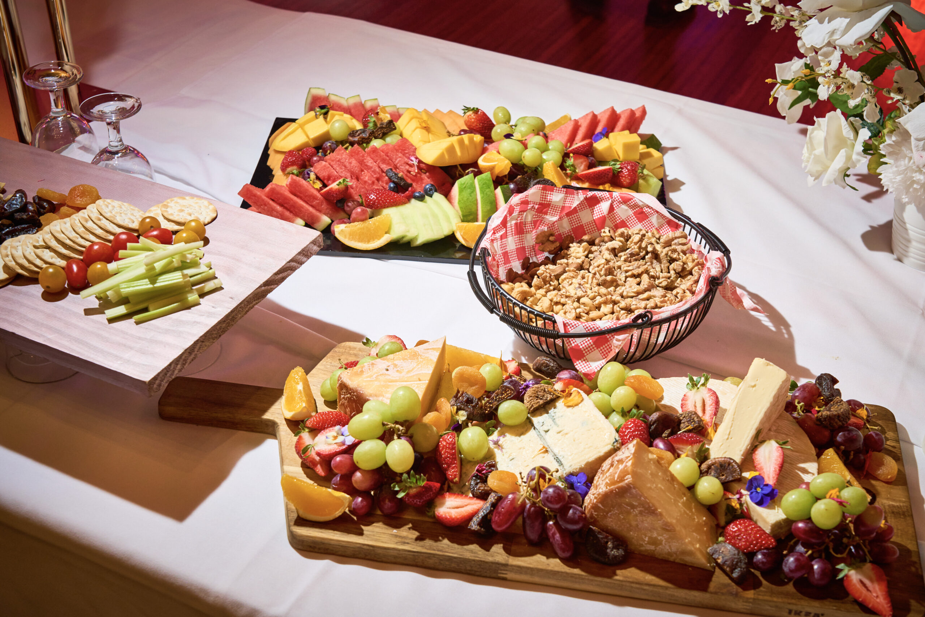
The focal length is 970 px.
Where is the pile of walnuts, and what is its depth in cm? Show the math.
Pixel: (607, 274)
Edges: (501, 285), (703, 265)
Apparent size = √((703 − 501)² + (285 − 265)²) = 203 px
True size ≈ 19.2 cm
Depth = focal length × true size ÷ apparent size = 970 × 19.2 ÷ 203 = 91.7 cm
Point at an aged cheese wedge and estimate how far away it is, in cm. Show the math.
Pixel: (650, 509)
Edges: (600, 468), (712, 560)
Apparent size = √((712 − 600)² + (560 − 468)²) = 145 px
True size ≈ 11.0 cm
Depth = focal length × true size ÷ apparent size = 970 × 11.0 ÷ 145 = 73.6 cm
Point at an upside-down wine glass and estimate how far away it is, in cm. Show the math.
Pixel: (59, 118)
Edges: (46, 62), (73, 157)
Apparent size = √((73 − 46)² + (157 − 62)²) = 99 px
True size ≈ 11.1 cm
Depth = focal length × true size ÷ apparent size = 970 × 11.1 ÷ 99 = 108.8 cm
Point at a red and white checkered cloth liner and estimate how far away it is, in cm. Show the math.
Pixel: (581, 224)
Edges: (495, 215), (761, 310)
Apparent size = √((761 − 495)² + (310 − 215)²) = 282 px
True size ≈ 28.1 cm
Depth = focal length × true size ÷ apparent size = 970 × 28.1 ÷ 282 = 96.7 cm
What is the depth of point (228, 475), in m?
0.823
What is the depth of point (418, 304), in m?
1.014
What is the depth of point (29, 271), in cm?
85.6
